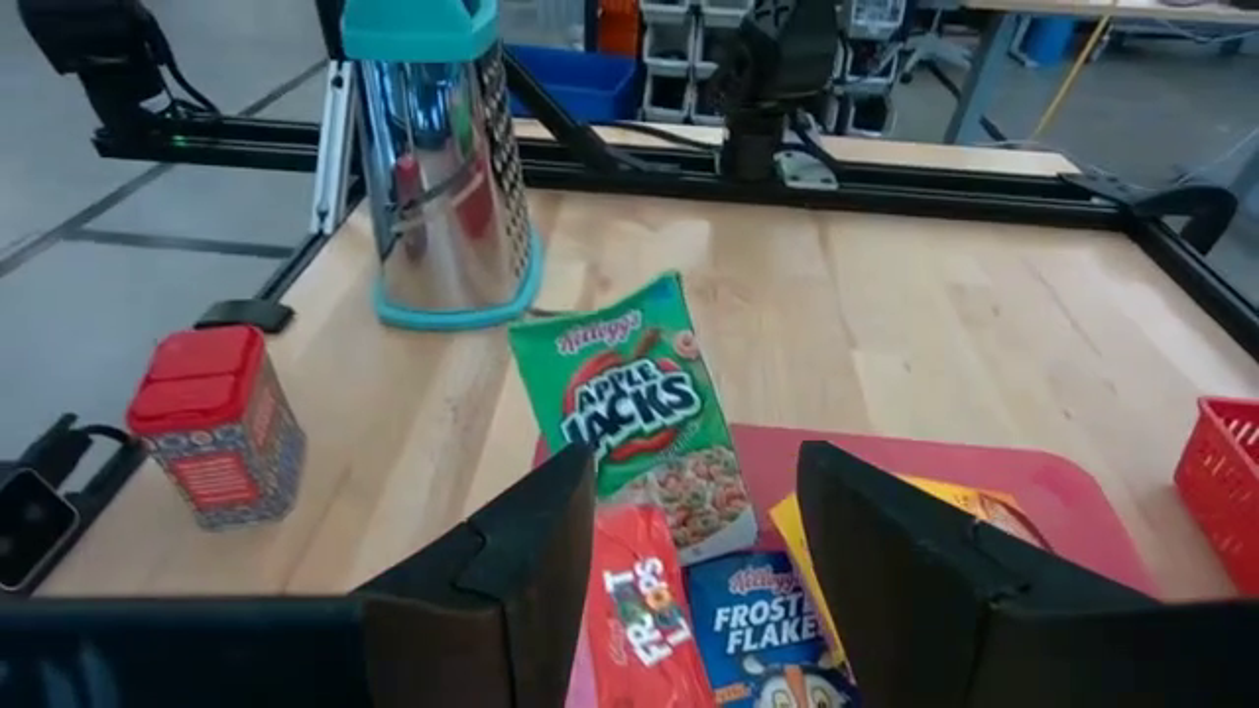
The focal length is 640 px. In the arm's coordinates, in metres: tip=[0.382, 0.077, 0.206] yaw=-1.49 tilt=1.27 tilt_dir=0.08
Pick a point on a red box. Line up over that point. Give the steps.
Red box: pixel (640, 610)
Spot straight below the gripper: (668, 686)
Error right in the picture ≈ -0.006 m
Error up in the picture ≈ 0.020 m
Picture right, in the arm's axes = (cos(yaw), sin(yaw)) = (cos(-1.49), sin(-1.49)) = (0.081, -0.997)
Picture up, in the arm's axes = (-sin(yaw), cos(yaw)) = (0.997, 0.081)
Move = error right × picture right + error up × picture up = -0.006 × (0.081, -0.997) + 0.020 × (0.997, 0.081) = (0.019, 0.008) m
Goal = tip + move = (0.382, 0.077) + (0.019, 0.008) = (0.401, 0.085) m
Distance to move = √(0.019² + 0.008²) = 0.021 m
Lined up before the move (within 0.02 m)? 0.021 ≥ 0.02, so no
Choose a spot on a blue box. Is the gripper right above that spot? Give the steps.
Blue box: pixel (778, 626)
Spot straight below the gripper: (668, 686)
Error right in the picture ≈ 0.051 m
Error up in the picture ≈ 0.061 m
Picture right, in the arm's axes = (cos(yaw), sin(yaw)) = (cos(-1.49), sin(-1.49)) = (0.081, -0.997)
Picture up, in the arm's axes = (-sin(yaw), cos(yaw)) = (0.997, 0.081)
Move = error right × picture right + error up × picture up = 0.051 × (0.081, -0.997) + 0.061 × (0.997, 0.081) = (0.065, -0.046) m
Goal = tip + move = (0.382, 0.077) + (0.065, -0.046) = (0.447, 0.031) m
Distance to move = √(0.065² + (-0.046)²) = 0.080 m
Lined up (within 0.02 m)? 0.080 ≥ 0.02, so no
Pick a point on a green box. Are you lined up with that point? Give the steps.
Green box: pixel (640, 408)
Spot straight below the gripper: (668, 686)
Error right in the picture ≈ -0.006 m
Error up in the picture ≈ 0.116 m
Picture right, in the arm's axes = (cos(yaw), sin(yaw)) = (cos(-1.49), sin(-1.49)) = (0.081, -0.997)
Picture up, in the arm's axes = (-sin(yaw), cos(yaw)) = (0.997, 0.081)
Move = error right × picture right + error up × picture up = -0.006 × (0.081, -0.997) + 0.116 × (0.997, 0.081) = (0.115, 0.015) m
Goal = tip + move = (0.382, 0.077) + (0.115, 0.015) = (0.497, 0.092) m
Distance to move = √(0.115² + 0.015²) = 0.116 m
Lined up (within 0.02 m)? 0.116 ≥ 0.02, so no
